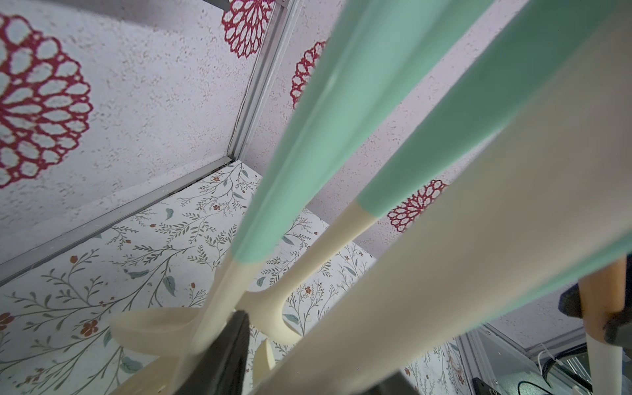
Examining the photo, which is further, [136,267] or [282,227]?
[136,267]

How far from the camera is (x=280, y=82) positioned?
0.566 metres

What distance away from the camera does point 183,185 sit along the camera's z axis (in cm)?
46.5

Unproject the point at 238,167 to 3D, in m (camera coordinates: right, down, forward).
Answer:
(-0.165, -0.069, 0.584)

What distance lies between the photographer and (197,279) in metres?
0.338

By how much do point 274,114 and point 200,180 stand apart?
0.844 feet

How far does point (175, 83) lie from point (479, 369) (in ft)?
2.725

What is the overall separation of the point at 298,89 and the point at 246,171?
237 millimetres

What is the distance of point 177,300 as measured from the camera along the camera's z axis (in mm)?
305

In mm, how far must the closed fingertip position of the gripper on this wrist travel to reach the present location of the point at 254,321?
66

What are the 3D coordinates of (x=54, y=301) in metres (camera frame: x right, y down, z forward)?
(-0.279, 0.113, 0.249)

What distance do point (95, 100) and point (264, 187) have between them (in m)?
0.312

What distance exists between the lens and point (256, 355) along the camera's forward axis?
154 millimetres

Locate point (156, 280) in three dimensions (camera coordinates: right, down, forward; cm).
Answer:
(-20.1, 11.2, 31.1)

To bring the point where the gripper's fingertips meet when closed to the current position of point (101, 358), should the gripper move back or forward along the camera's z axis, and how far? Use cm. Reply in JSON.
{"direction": "forward", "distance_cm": 13.9}

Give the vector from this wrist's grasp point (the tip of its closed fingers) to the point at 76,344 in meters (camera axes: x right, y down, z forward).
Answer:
(-0.238, 0.098, 0.138)

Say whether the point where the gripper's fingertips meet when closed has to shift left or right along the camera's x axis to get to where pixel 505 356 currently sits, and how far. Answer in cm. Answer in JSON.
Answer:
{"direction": "right", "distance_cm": 55.6}

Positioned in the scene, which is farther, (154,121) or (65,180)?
(154,121)

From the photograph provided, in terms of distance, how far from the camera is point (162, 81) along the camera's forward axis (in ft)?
1.030

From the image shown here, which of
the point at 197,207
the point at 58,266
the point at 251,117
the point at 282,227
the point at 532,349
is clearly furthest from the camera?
the point at 532,349

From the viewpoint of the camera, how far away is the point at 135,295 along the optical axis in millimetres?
288

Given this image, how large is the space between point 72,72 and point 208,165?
32.3 cm

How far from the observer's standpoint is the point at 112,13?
22.2 cm

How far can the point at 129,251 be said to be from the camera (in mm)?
323

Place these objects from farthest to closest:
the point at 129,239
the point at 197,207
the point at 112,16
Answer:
the point at 197,207, the point at 129,239, the point at 112,16

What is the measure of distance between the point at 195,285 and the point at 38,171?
22.0 centimetres
